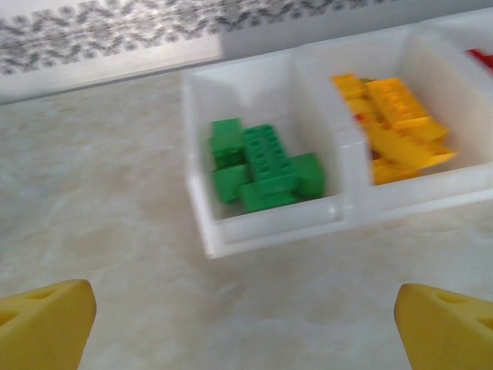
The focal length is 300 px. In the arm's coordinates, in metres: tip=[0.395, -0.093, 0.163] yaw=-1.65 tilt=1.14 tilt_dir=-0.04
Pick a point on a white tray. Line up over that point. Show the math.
White tray: pixel (269, 228)
Where the gripper would land: below the picture
Gap right in the picture ≈ 0.011 m
Gap up in the picture ≈ 0.089 m
Picture right, in the arm's axes = (cos(yaw), sin(yaw)) = (cos(-1.65), sin(-1.65)) = (-0.079, -0.997)
Picture up, in the arm's axes = (-sin(yaw), cos(yaw)) = (0.997, -0.079)
Move = gap right × picture right + gap up × picture up = 0.011 × (-0.079, -0.997) + 0.089 × (0.997, -0.079) = (0.088, -0.018) m
Target = tip + move = (0.395, -0.093) + (0.088, -0.018) = (0.483, -0.111) m
Distance to move = √(0.088² + (-0.018)²) = 0.090 m
Lined up before moving (within 0.02 m)? 0.090 ≥ 0.02, so no
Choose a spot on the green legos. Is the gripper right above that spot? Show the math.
Green legos: pixel (262, 166)
Where the gripper would land: below the picture
Gap right in the picture ≈ 0.007 m
Gap up in the picture ≈ 0.134 m
Picture right, in the arm's axes = (cos(yaw), sin(yaw)) = (cos(-1.65), sin(-1.65)) = (-0.079, -0.997)
Picture up, in the arm's axes = (-sin(yaw), cos(yaw)) = (0.997, -0.079)
Move = gap right × picture right + gap up × picture up = 0.007 × (-0.079, -0.997) + 0.134 × (0.997, -0.079) = (0.133, -0.018) m
Target = tip + move = (0.395, -0.093) + (0.133, -0.018) = (0.528, -0.111) m
Distance to move = √(0.133² + (-0.018)²) = 0.134 m
Lined up (within 0.02 m)? 0.134 ≥ 0.02, so no
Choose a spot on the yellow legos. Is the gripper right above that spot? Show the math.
Yellow legos: pixel (397, 127)
Where the gripper would land: below the picture
Gap right in the picture ≈ 0.131 m
Gap up in the picture ≈ 0.181 m
Picture right, in the arm's axes = (cos(yaw), sin(yaw)) = (cos(-1.65), sin(-1.65)) = (-0.079, -0.997)
Picture up, in the arm's axes = (-sin(yaw), cos(yaw)) = (0.997, -0.079)
Move = gap right × picture right + gap up × picture up = 0.131 × (-0.079, -0.997) + 0.181 × (0.997, -0.079) = (0.170, -0.145) m
Target = tip + move = (0.395, -0.093) + (0.170, -0.145) = (0.565, -0.238) m
Distance to move = √(0.170² + (-0.145)²) = 0.223 m
Lined up (within 0.02 m)? 0.223 ≥ 0.02, so no
